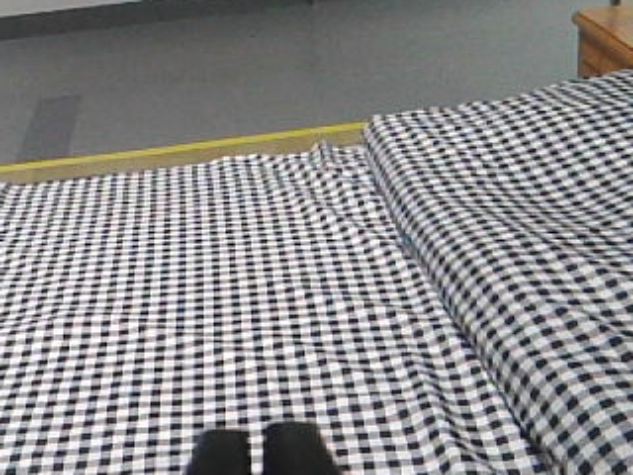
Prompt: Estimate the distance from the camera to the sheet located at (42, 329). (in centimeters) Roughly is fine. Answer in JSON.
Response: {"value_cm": 107}

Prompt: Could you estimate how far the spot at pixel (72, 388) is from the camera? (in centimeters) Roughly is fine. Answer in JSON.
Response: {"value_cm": 95}

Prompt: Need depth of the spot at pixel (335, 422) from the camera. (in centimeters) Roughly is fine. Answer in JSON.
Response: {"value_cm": 87}

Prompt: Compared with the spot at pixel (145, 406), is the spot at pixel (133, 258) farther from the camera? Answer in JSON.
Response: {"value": true}

